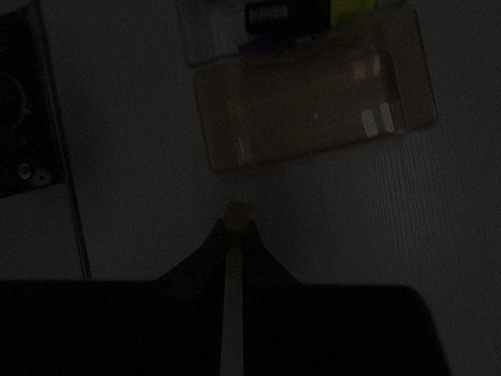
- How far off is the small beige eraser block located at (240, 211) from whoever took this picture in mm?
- 142 millimeters
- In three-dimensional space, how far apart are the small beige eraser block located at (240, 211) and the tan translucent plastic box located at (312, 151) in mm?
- 149 millimeters
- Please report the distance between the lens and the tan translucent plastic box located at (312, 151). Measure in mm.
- 272 millimeters
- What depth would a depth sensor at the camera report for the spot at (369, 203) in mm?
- 267 millimeters
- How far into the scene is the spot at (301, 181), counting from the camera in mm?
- 282 millimeters
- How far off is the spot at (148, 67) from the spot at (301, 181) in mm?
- 197 millimeters
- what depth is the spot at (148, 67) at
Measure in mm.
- 321 millimeters
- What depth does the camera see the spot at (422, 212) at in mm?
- 256 millimeters
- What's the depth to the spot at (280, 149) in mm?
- 286 millimeters
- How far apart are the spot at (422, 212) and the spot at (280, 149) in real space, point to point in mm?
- 132 millimeters
